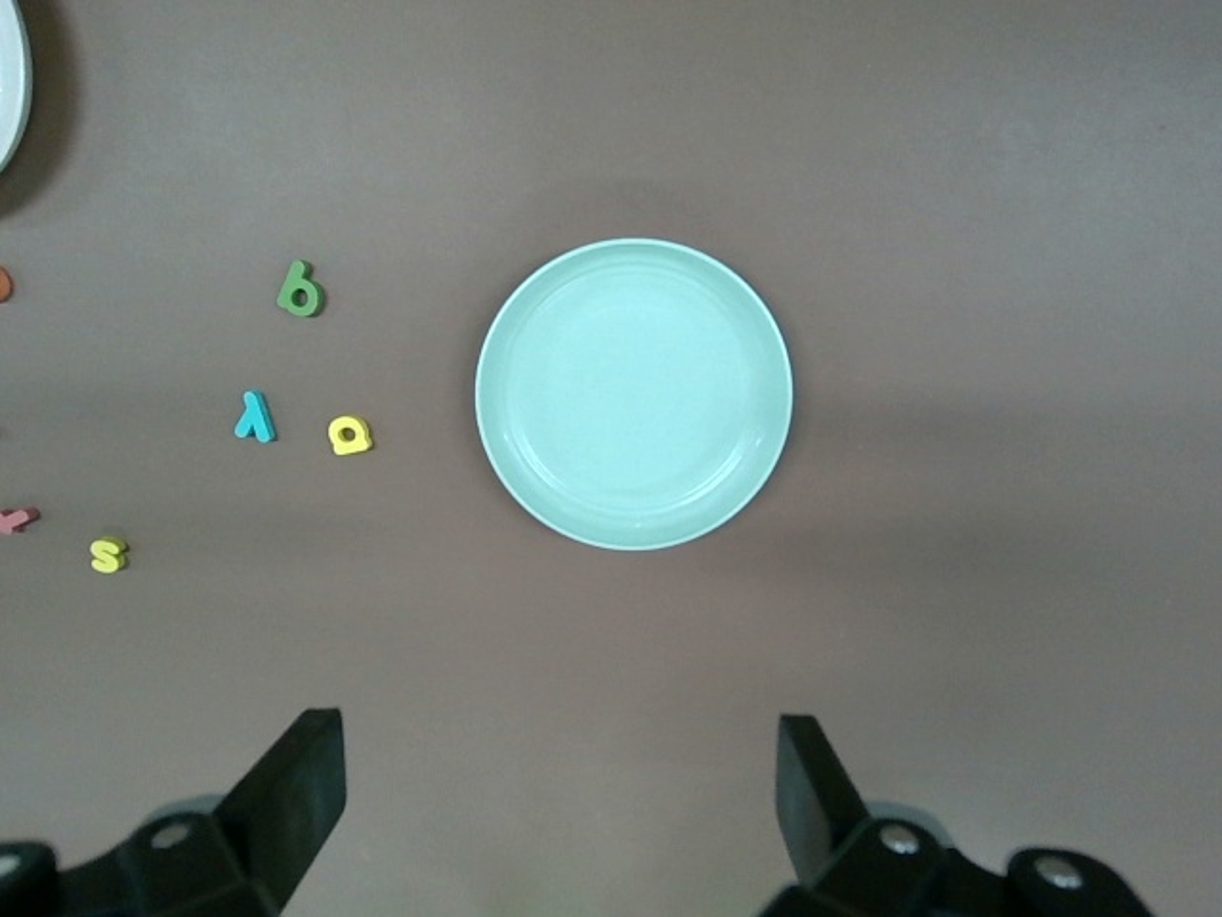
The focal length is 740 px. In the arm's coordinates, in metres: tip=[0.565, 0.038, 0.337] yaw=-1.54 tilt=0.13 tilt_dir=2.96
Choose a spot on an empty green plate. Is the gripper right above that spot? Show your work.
Empty green plate: at (632, 392)
Going straight down, the gripper lands at: (607, 428)
Error right in the image: about 0.017 m
Error up in the image: about 0.024 m
Image right, in the arm's axes = (cos(yaw), sin(yaw)) = (cos(-1.54), sin(-1.54)) = (0.031, -1.000)
Image up, in the arm's axes = (-sin(yaw), cos(yaw)) = (1.000, 0.031)
Move = error right * image right + error up * image up = 0.017 * (0.031, -1.000) + 0.024 * (1.000, 0.031) = (0.025, -0.016) m
Target = tip + move = (0.565, 0.038) + (0.025, -0.016) = (0.590, 0.022) m
Distance to move = sqrt(0.025^2 + (-0.016)^2) = 0.030 m
Lined up (within 0.02 m)? 0.030 >= 0.02, so no
